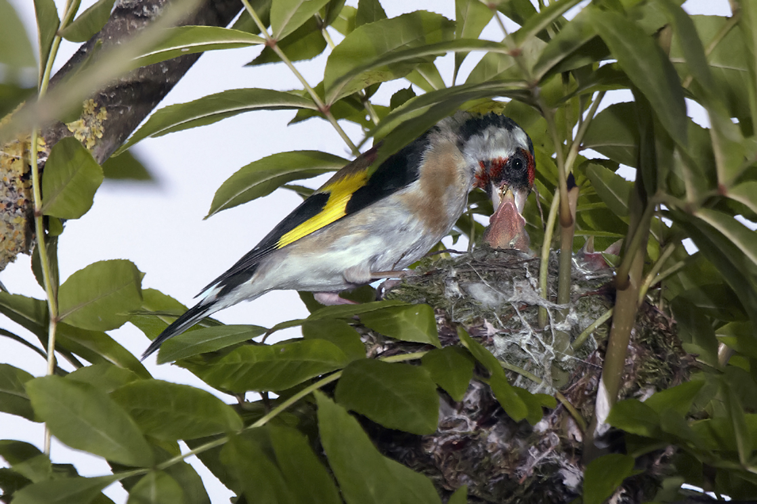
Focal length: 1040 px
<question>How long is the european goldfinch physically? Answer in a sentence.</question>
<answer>The estimated length of the european goldfinch is 13.7cm.</answer>
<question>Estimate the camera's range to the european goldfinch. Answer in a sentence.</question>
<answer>The camera depth at the european goldfinch is 32.0cm.</answer>
